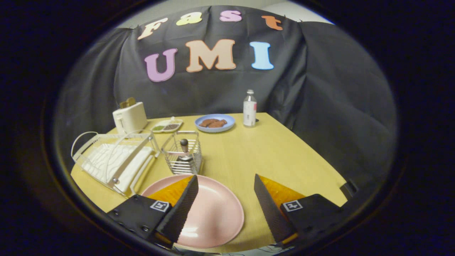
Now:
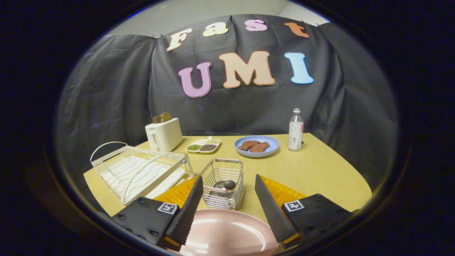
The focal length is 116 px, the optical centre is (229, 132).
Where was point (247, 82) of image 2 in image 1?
[209, 67]
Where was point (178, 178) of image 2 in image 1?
[146, 155]
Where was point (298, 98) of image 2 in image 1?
[257, 82]
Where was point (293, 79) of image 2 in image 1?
[253, 64]
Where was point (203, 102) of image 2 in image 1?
[166, 85]
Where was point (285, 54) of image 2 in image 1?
[251, 43]
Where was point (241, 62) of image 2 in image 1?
[206, 48]
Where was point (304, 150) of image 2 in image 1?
[258, 127]
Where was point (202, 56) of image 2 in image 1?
[170, 43]
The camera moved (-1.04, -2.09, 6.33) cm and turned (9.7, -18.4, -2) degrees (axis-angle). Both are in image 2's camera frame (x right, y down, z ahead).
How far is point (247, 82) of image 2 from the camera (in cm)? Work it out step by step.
In image 1: (209, 67)
Lens distortion: too large to triangulate
Estimated depth ≈ 70.1 cm
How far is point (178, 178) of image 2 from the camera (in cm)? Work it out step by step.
In image 1: (146, 155)
Lens distortion: too large to triangulate
Estimated depth ≈ 29.5 cm
